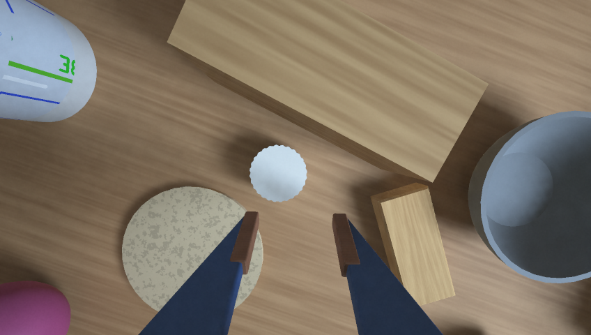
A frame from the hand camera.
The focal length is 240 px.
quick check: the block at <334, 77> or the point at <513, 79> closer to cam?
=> The block at <334, 77>
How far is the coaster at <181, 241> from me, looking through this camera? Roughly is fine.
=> Approximately 155 mm
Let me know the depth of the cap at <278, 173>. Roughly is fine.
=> Approximately 138 mm
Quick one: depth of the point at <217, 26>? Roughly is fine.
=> Approximately 92 mm
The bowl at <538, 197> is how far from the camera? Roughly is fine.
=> Approximately 156 mm
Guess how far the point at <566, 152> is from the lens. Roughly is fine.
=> Approximately 147 mm
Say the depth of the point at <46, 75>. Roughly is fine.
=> Approximately 120 mm
